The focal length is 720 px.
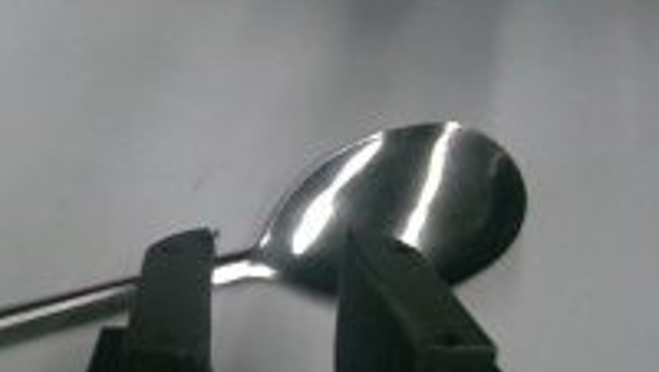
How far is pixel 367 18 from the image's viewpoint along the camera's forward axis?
0.643ft

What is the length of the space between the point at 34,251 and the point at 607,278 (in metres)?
0.119

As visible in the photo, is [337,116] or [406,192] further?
[337,116]

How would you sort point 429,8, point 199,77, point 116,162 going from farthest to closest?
point 429,8 > point 199,77 > point 116,162

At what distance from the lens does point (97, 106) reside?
155 mm

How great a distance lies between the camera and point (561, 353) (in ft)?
0.480

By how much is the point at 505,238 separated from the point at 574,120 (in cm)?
5.0

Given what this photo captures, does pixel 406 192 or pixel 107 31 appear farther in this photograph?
pixel 107 31

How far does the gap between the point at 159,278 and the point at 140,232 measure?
5.6cm

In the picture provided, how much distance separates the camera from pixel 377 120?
174 millimetres

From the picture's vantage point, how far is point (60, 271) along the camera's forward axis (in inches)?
5.08

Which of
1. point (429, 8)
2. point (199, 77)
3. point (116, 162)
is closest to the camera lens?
point (116, 162)

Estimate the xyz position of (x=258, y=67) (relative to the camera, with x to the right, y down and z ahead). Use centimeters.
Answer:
(-1.8, -2.9, 17.5)

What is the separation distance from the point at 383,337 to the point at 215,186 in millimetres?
76

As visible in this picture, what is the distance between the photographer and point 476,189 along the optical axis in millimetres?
152

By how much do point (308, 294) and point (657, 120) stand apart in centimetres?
11.0

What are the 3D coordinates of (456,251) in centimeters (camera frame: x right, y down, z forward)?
(2.4, 1.3, 14.4)

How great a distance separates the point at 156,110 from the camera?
0.159 m

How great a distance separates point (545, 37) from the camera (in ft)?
0.682

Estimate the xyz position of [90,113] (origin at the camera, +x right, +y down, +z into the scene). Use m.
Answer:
(-0.053, -0.016, 0.154)

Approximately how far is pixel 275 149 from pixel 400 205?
0.032 metres

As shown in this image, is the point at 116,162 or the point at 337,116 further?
the point at 337,116

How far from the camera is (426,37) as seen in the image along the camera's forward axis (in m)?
0.197
